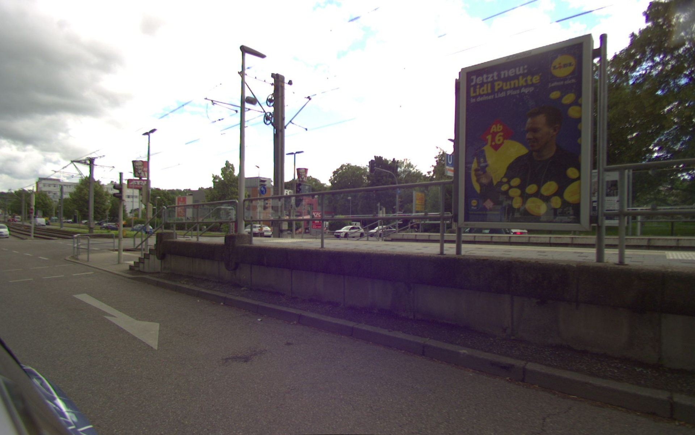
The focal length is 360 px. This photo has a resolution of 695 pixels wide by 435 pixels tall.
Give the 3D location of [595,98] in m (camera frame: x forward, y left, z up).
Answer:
(3.43, -2.41, 1.08)

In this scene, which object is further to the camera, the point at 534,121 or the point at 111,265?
the point at 111,265

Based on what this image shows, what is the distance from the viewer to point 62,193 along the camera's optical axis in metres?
63.2

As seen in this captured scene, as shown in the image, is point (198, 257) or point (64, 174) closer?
point (198, 257)

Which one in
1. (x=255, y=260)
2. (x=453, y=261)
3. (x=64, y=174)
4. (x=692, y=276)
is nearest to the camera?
(x=692, y=276)

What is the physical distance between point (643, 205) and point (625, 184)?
236 mm

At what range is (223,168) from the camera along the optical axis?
47277 mm

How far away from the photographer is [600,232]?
11.4 ft

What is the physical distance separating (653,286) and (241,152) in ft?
21.8

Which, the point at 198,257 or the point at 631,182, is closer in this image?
the point at 631,182

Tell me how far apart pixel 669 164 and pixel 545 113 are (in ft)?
3.67

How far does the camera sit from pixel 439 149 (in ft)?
168

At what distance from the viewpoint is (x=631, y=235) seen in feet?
10.6

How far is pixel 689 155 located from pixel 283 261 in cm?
510

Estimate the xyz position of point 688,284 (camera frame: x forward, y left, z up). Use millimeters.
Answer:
(2847, -2729, -523)

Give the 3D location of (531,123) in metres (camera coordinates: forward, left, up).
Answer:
(3.75, -1.97, 0.94)

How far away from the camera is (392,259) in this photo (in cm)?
465

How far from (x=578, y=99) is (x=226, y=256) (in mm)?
6226

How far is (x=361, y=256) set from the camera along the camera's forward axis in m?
4.96

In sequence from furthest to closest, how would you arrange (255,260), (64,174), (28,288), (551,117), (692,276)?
(64,174) → (28,288) → (255,260) → (551,117) → (692,276)

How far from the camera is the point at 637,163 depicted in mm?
3236

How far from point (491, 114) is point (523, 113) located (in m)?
0.34

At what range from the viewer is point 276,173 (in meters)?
15.3
